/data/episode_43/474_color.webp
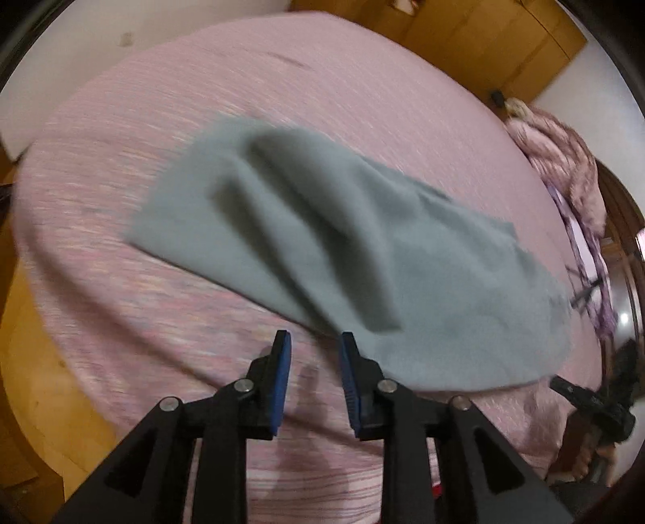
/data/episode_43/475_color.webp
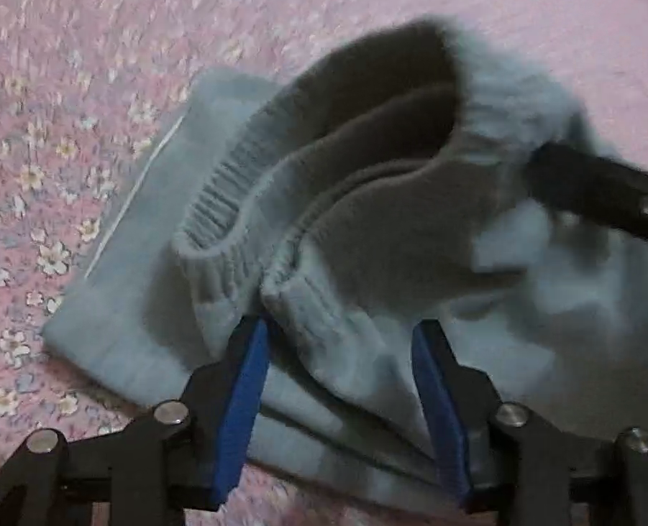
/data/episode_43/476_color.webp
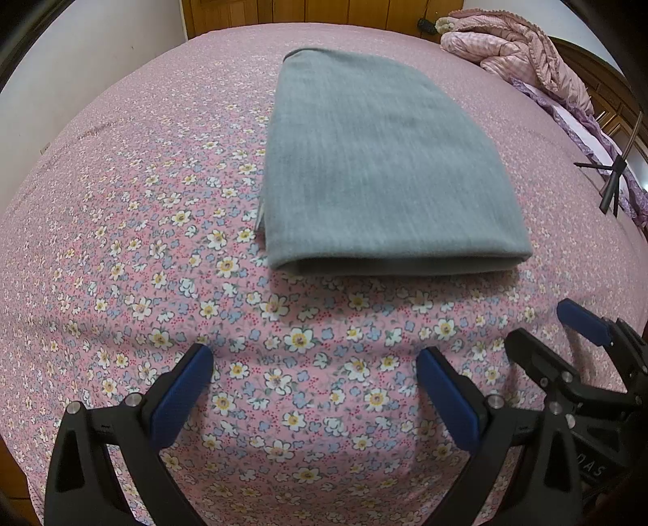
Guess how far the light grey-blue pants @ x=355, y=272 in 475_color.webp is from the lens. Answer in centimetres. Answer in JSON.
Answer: {"value_cm": 14.7}
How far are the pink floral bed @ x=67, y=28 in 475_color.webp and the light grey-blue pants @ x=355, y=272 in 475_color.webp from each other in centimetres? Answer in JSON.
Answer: {"value_cm": 19.4}
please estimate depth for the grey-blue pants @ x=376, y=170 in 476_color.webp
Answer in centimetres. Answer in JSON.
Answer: {"value_cm": 12.3}
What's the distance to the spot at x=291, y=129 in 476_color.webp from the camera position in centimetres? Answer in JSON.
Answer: {"value_cm": 13.0}
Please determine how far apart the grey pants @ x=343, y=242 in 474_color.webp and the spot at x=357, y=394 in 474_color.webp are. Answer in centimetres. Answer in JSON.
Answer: {"value_cm": 11.1}
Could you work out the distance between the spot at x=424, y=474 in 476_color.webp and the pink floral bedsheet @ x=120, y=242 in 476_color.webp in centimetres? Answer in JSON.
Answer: {"value_cm": 22.6}
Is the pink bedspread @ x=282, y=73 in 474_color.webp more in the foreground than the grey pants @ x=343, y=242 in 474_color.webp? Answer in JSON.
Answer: {"value": false}
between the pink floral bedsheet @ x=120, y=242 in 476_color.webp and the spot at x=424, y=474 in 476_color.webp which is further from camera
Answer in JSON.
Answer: {"value": "pink floral bedsheet @ x=120, y=242 in 476_color.webp"}
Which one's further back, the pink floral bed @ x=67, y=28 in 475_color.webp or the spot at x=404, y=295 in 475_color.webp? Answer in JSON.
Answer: {"value": "pink floral bed @ x=67, y=28 in 475_color.webp"}
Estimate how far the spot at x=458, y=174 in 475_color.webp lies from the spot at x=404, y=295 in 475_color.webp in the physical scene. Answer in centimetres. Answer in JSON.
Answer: {"value_cm": 4.9}
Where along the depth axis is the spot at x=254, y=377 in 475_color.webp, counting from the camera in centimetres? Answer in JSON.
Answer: {"value_cm": 10.6}
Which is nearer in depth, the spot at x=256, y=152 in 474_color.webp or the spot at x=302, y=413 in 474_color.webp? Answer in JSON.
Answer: {"value": "spot at x=302, y=413 in 474_color.webp"}
